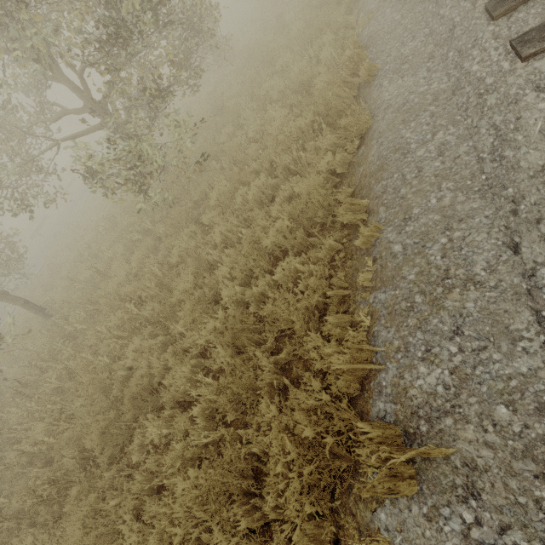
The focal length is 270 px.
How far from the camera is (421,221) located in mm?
2744

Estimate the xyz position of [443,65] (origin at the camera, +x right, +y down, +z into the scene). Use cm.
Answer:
(227, -274, 362)

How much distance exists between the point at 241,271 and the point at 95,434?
12.5 feet

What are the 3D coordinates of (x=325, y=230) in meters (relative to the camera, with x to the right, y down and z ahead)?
(0.83, -0.66, 4.23)

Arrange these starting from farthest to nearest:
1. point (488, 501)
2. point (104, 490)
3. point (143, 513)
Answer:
point (104, 490) > point (143, 513) > point (488, 501)

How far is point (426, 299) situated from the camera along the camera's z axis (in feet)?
7.73

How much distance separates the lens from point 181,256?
6215 millimetres

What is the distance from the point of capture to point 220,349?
140 inches

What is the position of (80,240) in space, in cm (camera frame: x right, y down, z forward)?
(-901, -150, 1279)

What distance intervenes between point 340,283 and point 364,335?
2.77 ft

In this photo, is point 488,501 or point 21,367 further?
point 21,367

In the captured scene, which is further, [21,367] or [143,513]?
[21,367]

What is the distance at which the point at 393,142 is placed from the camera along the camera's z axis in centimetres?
352

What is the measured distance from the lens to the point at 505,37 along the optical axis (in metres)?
3.04

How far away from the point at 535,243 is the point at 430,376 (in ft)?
4.12

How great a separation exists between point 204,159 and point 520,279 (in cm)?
652

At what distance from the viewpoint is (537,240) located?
201 centimetres

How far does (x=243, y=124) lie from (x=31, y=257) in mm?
22088

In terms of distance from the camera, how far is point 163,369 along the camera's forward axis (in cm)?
460

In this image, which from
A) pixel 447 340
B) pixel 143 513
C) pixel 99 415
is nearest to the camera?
pixel 447 340

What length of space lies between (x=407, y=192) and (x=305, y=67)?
5095 mm

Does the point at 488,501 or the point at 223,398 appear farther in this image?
the point at 223,398

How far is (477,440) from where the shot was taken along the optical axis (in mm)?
1752
